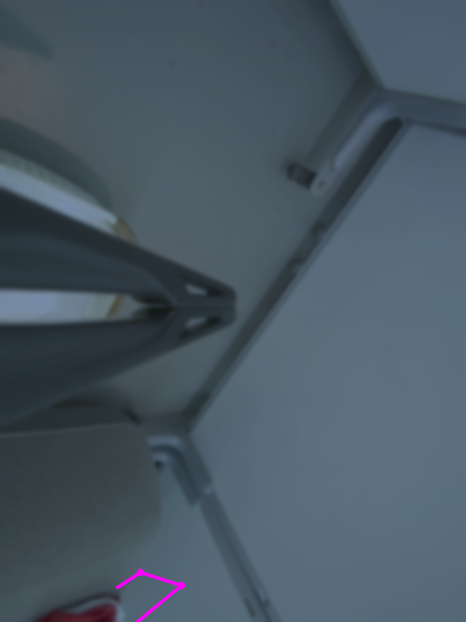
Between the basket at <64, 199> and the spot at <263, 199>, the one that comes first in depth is the basket at <64, 199>.
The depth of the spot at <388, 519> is 21 inches.
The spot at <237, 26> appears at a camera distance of 17 inches.
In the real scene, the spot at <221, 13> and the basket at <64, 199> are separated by 14 inches, point to point.
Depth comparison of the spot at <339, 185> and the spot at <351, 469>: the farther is the spot at <339, 185>.
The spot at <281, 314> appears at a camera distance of 30 inches.
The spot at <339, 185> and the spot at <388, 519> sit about 27 inches from each other.
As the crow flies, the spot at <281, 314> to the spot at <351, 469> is 14 inches.
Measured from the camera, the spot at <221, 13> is 16 inches away.
